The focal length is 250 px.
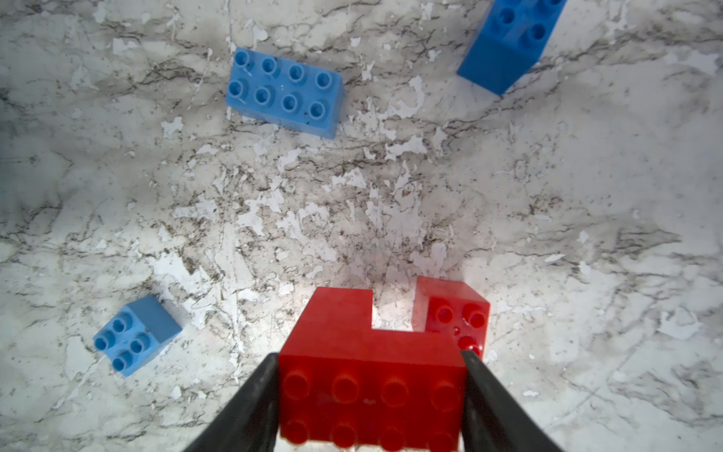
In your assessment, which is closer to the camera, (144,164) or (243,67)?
(243,67)

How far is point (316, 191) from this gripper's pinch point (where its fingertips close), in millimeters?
106

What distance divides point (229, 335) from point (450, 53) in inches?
8.95

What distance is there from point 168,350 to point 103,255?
7.6 cm

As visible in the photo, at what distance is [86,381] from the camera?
0.181 metres

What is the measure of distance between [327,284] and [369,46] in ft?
0.481

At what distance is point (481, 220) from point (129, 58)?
0.253 metres

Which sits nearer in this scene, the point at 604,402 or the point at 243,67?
the point at 243,67

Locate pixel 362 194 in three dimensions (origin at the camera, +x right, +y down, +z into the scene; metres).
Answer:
(-0.001, -0.018, 0.167)

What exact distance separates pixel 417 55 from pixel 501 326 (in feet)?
0.566

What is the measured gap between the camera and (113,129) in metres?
0.171

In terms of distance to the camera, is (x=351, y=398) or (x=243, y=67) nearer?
(x=351, y=398)

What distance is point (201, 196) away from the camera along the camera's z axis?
0.561 feet

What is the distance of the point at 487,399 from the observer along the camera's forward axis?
60mm

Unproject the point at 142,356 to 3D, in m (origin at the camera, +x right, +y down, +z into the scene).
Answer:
(-0.138, 0.077, 0.158)

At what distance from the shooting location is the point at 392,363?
0.073 meters

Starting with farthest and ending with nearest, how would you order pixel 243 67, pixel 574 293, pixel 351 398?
pixel 574 293 > pixel 243 67 > pixel 351 398

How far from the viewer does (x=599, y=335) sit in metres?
0.165

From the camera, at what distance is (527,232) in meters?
0.164

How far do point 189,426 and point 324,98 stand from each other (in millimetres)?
228

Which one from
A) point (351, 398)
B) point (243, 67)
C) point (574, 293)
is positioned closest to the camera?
point (351, 398)

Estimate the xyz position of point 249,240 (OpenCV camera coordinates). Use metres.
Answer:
(-0.077, 0.010, 0.171)

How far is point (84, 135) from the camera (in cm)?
17.2

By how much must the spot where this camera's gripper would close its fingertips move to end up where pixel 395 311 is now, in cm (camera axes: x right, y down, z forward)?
(2.1, 0.3, 7.4)

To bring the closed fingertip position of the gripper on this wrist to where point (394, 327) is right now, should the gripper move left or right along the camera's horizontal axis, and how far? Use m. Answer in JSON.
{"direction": "right", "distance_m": 0.020}

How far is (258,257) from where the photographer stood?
17.1 cm

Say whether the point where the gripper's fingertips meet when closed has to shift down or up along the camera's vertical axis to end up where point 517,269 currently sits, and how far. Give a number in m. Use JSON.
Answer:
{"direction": "up", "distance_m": 0.024}
